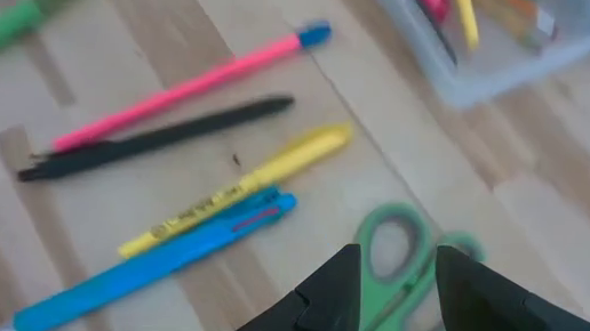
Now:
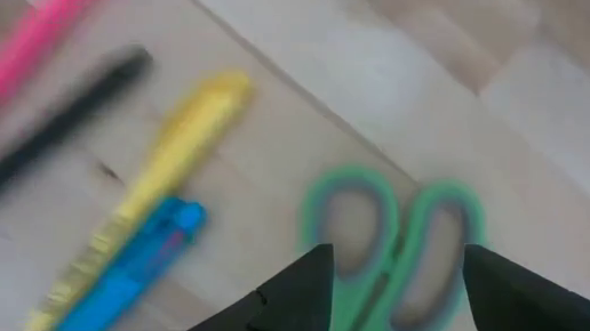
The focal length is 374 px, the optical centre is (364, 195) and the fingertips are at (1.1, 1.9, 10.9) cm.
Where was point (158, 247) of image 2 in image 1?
[256, 214]
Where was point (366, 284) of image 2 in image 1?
[393, 290]
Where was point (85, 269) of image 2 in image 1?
[198, 213]
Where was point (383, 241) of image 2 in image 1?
[413, 262]
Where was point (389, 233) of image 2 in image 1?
[419, 257]
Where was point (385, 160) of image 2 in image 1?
[423, 210]
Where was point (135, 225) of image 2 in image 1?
[245, 196]
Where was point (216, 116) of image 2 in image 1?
[321, 149]
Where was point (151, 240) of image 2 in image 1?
[253, 208]
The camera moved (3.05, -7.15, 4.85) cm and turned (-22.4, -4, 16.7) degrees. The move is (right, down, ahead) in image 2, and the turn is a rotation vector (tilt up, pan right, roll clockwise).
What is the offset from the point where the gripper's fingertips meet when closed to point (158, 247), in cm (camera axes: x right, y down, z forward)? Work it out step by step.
In image 1: (256, 214)
Lens distortion: small
Corrected for the turn = (256, 214) rotated by (22.4, 4, -16.7) degrees = (268, 94)
Shift in y = 94 - 247 = -153 px
Pixels from centre = 94 - 195 = -101 px
Depth = (focal length * move down - pixels from centre * move ahead) / shift = (374 * (-7.15) - (-101) * 4.85) / (-153) = (-2674.1 - (-489.85)) / (-153) = -2184.25 / (-153) = 14.3 cm
Right of the camera = (x - centre x) * depth / focal length = (158 - 364) * 14.3 / 374 = -7.9 cm
Down from the camera = (y - centre y) * depth / focal length = (247 - 195) * 14.3 / 374 = 2.0 cm
Offset = (right, down, depth) - fingertips = (-7.9, 2.0, 14.3) - (1.1, 1.9, 10.9) = (-9.0, 0.1, 3.4) cm
Between the fingers? no
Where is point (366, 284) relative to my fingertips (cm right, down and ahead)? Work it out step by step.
In image 1: (393, 290)
Lens distortion: small
Corrected for the turn = (393, 290) rotated by (22.4, 4, -16.7) degrees = (423, 128)
Shift in y = 128 - 284 = -156 px
Pixels from centre = 128 - 195 = -67 px
Depth = (focal length * move down - pixels from centre * move ahead) / shift = (374 * (-7.15) - (-67) * 4.85) / (-156) = (-2674.1 - (-324.95)) / (-156) = -2349.15 / (-156) = 15.1 cm
Right of the camera = (x - centre x) * depth / focal length = (366 - 364) * 15.1 / 374 = 0.1 cm
Down from the camera = (y - centre y) * depth / focal length = (284 - 195) * 15.1 / 374 = 3.6 cm
Offset = (right, down, depth) - fingertips = (0.1, 3.6, 15.1) - (1.1, 1.9, 10.9) = (-1.0, 1.7, 4.2) cm
Between the fingers? no
